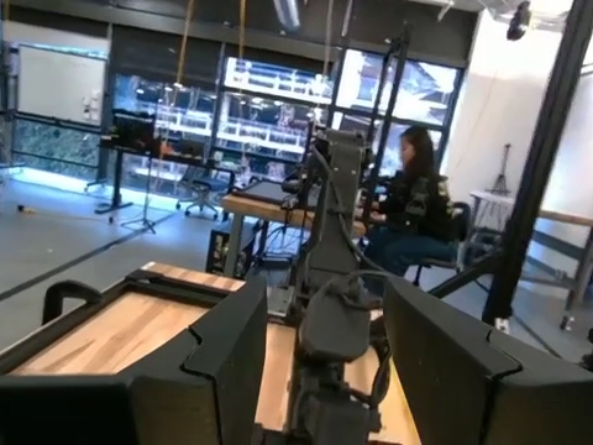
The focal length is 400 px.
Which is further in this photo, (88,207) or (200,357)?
(88,207)

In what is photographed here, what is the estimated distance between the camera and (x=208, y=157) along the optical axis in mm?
4268

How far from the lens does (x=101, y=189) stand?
14.633ft

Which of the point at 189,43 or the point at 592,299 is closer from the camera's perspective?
the point at 592,299

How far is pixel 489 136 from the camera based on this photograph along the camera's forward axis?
447.7 cm

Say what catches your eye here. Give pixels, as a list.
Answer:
- seated person (408, 203)

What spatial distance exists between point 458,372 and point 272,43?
4.879 metres

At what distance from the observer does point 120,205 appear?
13.857ft

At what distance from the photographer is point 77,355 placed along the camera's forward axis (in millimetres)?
576

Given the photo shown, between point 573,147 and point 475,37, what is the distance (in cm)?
162.9

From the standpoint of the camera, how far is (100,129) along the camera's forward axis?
174.87 inches

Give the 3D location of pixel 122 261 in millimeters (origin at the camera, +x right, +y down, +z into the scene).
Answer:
(-1276, 286, 2898)

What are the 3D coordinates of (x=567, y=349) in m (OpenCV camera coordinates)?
(1.937, 0.906, 2.862)

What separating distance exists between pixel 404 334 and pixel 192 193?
4.514 m

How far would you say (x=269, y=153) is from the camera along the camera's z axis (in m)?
4.580

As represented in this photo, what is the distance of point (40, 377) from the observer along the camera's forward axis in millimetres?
35

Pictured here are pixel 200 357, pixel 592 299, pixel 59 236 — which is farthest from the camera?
pixel 592 299

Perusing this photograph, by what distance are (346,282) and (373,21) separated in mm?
4763
